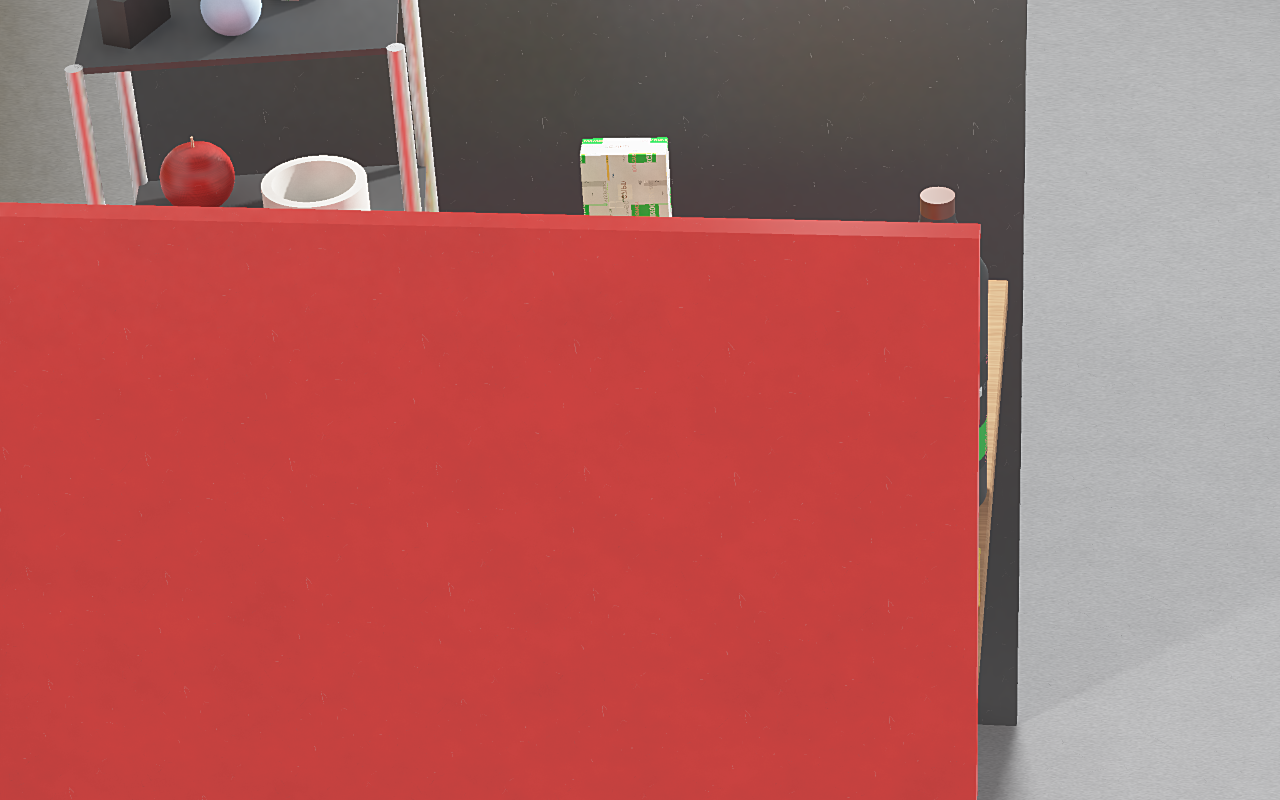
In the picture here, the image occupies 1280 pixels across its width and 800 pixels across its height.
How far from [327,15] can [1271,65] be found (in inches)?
106.66

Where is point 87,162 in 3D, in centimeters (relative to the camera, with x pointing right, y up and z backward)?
(-46.4, 20.0, -270.2)

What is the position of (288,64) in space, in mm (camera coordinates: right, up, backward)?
(-372, 355, -3406)

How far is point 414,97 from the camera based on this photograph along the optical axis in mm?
2951

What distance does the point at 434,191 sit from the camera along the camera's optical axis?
3.007 meters

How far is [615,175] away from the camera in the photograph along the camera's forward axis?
10.369 feet

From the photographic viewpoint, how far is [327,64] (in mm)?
3399

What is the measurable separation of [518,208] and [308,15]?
767 millimetres

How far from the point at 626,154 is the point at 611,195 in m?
0.049

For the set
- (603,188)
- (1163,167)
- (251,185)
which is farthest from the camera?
(1163,167)

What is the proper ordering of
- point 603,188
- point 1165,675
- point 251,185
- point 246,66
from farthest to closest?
point 1165,675
point 246,66
point 603,188
point 251,185

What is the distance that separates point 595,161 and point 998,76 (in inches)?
17.64

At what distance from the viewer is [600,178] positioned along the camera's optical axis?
316.3 centimetres

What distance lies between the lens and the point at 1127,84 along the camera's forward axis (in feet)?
16.661

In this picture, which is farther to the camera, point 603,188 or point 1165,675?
point 1165,675

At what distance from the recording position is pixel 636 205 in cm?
317.7

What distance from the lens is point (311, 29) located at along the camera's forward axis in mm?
2700

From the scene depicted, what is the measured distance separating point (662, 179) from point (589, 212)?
3.25 inches

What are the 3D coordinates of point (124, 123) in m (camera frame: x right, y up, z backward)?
(-0.474, 0.254, -2.954)

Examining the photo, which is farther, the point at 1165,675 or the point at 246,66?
the point at 1165,675

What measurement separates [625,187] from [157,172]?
612 millimetres

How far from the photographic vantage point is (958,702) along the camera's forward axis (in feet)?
7.984

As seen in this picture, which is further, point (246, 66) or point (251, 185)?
point (246, 66)
